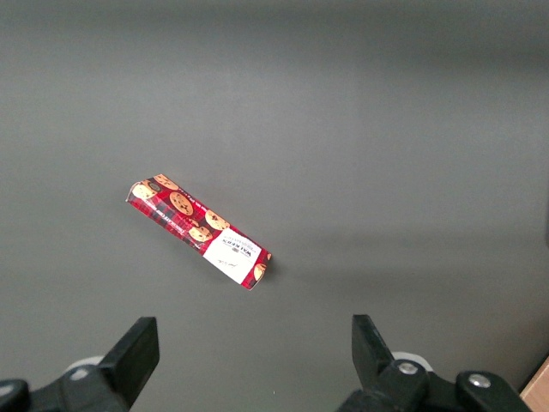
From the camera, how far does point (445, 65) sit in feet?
1.670

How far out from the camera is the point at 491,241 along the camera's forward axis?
21.92 inches

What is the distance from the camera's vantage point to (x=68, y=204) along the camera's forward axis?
1.802ft

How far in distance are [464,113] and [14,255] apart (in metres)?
0.780

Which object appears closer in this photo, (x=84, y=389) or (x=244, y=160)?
(x=84, y=389)

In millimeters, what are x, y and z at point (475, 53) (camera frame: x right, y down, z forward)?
(304, -240, 506)

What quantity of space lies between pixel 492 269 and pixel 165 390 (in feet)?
2.050

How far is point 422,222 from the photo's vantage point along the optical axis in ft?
1.811

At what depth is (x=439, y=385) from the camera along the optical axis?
99 mm

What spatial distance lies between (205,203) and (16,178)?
31.2 cm

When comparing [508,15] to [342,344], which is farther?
[342,344]

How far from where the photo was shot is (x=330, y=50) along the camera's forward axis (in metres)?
0.507

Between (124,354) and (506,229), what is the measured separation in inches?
24.51

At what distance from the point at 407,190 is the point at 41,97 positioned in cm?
60.4

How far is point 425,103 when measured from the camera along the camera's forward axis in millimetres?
519

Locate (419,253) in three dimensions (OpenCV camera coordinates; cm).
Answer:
(24.1, 7.3, 56.1)

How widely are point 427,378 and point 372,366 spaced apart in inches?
0.70

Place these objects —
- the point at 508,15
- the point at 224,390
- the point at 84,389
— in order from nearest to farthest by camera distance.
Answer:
the point at 84,389 → the point at 508,15 → the point at 224,390

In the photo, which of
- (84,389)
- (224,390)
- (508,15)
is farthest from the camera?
(224,390)

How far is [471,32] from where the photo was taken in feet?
1.643

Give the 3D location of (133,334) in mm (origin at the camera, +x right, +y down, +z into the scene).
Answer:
(-52, 45, 120)

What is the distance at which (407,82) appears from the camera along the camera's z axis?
1.686 ft

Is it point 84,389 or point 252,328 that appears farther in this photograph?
point 252,328
